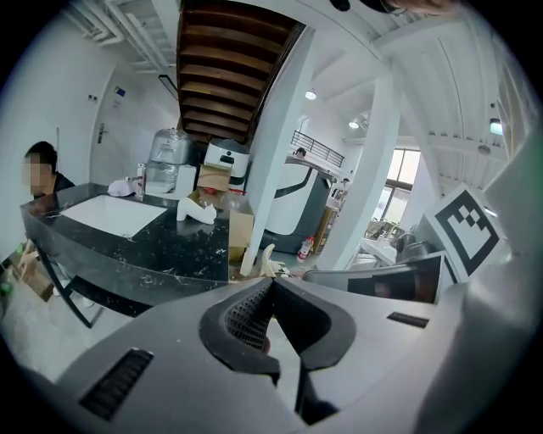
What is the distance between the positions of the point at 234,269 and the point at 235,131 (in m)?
2.45

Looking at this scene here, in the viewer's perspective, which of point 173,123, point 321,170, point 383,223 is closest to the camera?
point 321,170

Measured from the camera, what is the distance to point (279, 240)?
141.3cm

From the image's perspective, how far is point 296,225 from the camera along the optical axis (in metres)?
1.40

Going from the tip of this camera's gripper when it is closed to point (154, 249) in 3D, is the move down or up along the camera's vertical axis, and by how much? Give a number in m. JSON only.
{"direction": "down", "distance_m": 0.037}

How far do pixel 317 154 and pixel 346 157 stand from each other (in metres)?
1.75

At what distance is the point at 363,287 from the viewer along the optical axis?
8.6cm

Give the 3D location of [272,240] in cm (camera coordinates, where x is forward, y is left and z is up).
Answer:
(140.4, -0.9, -28.0)

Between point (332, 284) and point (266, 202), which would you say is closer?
point (332, 284)

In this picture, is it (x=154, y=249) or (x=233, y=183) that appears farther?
(x=233, y=183)

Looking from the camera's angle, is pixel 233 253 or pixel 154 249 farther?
pixel 233 253

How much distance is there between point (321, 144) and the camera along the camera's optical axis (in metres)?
5.32

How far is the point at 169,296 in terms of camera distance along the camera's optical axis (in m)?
0.24

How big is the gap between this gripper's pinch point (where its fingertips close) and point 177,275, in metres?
0.26

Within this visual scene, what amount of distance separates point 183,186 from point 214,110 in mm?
1555

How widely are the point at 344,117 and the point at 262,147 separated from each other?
6.64 meters

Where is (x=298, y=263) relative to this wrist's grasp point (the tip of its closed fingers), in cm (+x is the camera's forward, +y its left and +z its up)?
(129.5, -29.3, -50.0)

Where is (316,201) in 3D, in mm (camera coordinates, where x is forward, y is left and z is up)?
(1379, -500, 155)

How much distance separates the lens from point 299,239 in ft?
4.76

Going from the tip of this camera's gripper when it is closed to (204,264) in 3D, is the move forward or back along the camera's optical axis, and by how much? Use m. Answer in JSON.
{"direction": "forward", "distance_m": 0.182}

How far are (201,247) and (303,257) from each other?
128.9cm

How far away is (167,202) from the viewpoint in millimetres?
550

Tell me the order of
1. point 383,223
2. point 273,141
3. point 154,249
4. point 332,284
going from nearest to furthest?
point 332,284 < point 154,249 < point 273,141 < point 383,223

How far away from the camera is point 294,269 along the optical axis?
4.264ft

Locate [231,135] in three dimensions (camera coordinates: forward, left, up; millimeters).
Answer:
(2237, 807, 1590)

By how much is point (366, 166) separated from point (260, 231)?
1.19 meters

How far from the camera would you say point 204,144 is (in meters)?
2.22
